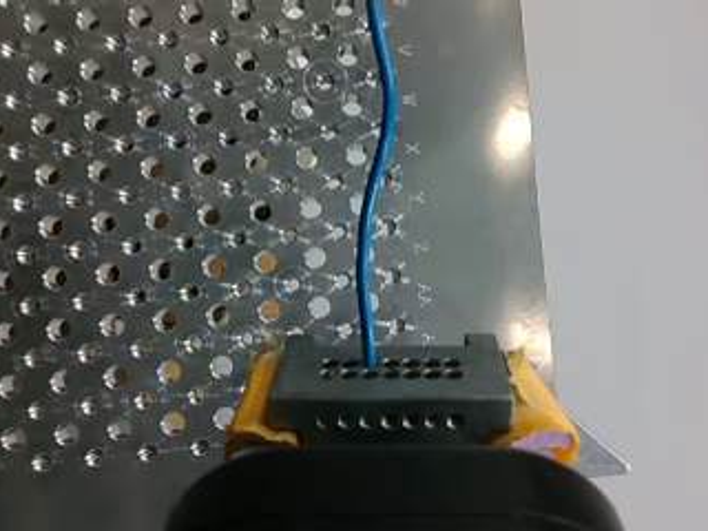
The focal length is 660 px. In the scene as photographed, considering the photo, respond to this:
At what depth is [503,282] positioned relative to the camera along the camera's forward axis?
0.268m

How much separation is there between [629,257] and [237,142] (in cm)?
16.9

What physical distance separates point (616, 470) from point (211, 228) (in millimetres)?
198

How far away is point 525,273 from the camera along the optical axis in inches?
10.55

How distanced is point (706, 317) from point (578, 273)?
0.195ft

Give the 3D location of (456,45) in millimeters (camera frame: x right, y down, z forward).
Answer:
(42, -90, 273)

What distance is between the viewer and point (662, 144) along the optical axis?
280 millimetres

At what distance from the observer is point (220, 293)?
0.264 metres

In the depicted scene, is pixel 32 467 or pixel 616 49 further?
pixel 616 49

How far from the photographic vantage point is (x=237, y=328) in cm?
26.3

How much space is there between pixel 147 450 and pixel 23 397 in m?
0.051

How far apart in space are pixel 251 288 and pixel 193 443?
0.210ft

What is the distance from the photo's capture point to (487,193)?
270mm

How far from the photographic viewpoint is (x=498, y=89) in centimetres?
27.3

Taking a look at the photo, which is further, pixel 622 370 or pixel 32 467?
pixel 622 370

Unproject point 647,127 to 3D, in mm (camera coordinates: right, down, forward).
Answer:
(124, -58, 280)

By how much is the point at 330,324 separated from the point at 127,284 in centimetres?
8.1

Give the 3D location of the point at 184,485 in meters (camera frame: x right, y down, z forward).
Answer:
(-0.065, 0.085, 0.259)

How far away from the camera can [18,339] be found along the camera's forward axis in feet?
0.857

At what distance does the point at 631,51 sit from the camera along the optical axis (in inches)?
11.05

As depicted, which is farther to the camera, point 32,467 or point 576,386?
point 576,386
